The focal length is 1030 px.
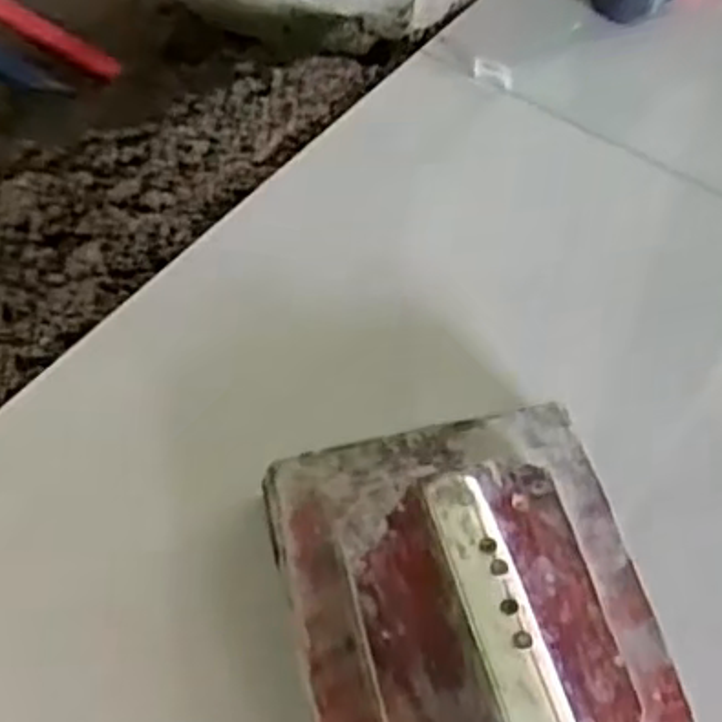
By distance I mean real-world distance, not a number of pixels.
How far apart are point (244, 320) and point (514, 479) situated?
8.00 inches

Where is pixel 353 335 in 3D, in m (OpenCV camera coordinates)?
(-0.004, -0.014, 0.608)

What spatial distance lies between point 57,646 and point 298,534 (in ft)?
0.409

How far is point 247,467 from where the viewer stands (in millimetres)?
547

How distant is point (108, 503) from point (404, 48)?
1.333ft

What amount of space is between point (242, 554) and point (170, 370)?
12.5 centimetres

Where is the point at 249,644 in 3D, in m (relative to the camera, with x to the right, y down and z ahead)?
(-0.052, 0.133, 0.474)

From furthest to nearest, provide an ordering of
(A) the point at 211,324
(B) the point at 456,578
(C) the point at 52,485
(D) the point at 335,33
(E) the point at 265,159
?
1. (D) the point at 335,33
2. (E) the point at 265,159
3. (A) the point at 211,324
4. (C) the point at 52,485
5. (B) the point at 456,578

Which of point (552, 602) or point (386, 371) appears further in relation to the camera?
point (386, 371)

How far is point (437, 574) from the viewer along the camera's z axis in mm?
438

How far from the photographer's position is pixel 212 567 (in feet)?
1.637

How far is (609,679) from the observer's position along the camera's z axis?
415 millimetres

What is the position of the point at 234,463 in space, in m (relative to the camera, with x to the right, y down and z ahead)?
(-0.067, 0.055, 0.546)

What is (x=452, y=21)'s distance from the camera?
76.2cm

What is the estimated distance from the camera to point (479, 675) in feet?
1.346

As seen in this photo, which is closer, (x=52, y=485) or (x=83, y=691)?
(x=83, y=691)

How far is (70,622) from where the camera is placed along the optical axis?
483 millimetres

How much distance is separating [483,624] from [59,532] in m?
0.226

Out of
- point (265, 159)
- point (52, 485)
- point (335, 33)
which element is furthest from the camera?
point (335, 33)

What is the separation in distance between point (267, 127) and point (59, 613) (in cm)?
36.1

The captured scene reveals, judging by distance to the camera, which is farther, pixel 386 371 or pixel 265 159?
pixel 265 159

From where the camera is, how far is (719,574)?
54.7cm

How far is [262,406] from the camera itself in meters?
0.580
